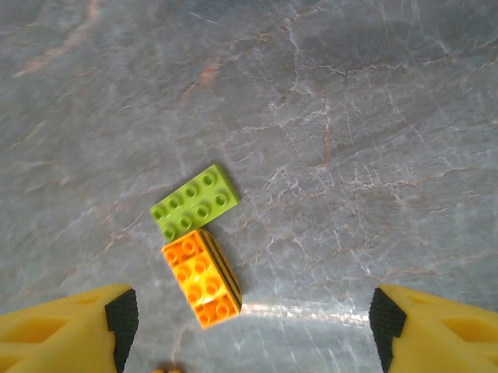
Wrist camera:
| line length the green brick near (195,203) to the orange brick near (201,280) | 2 inches |
